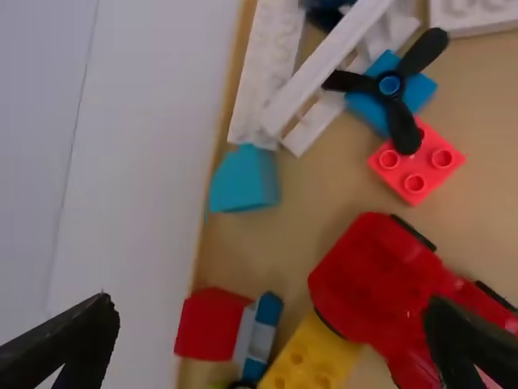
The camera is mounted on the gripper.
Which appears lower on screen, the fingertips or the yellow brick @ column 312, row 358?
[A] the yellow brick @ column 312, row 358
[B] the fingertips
A
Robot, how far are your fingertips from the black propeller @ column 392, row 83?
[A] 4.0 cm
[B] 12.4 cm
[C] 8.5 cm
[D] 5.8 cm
B
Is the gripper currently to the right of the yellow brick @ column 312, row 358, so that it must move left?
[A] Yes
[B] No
B
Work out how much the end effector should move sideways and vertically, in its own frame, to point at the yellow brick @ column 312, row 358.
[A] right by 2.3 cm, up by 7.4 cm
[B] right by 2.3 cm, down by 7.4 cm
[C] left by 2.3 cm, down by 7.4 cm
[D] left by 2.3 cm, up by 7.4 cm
B
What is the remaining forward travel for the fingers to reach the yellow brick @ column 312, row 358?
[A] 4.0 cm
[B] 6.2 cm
A
